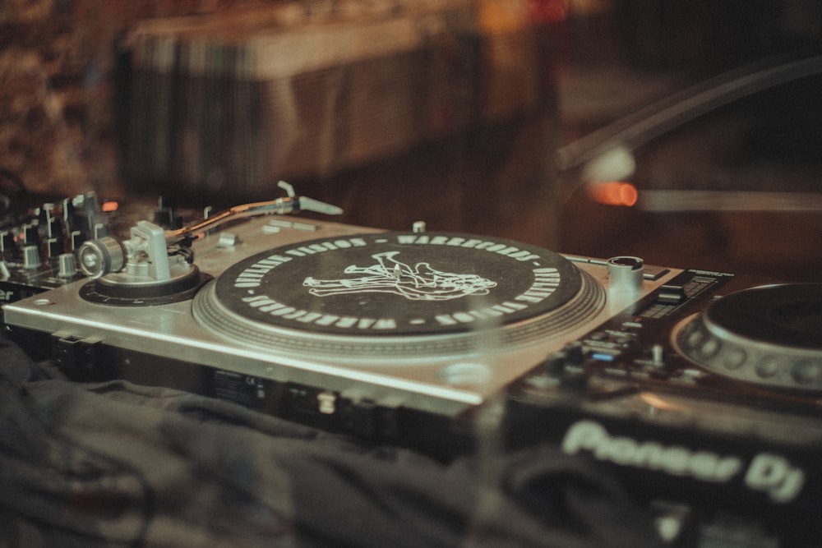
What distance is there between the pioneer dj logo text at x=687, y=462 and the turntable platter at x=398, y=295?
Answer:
32.1 cm.
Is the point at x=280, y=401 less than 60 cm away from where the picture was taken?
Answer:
No.
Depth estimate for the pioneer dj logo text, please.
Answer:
89.7 cm.
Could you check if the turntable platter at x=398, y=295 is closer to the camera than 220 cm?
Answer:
Yes.
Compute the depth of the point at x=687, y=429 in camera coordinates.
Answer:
89.6 cm.
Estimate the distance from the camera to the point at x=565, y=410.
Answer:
93.3 cm.
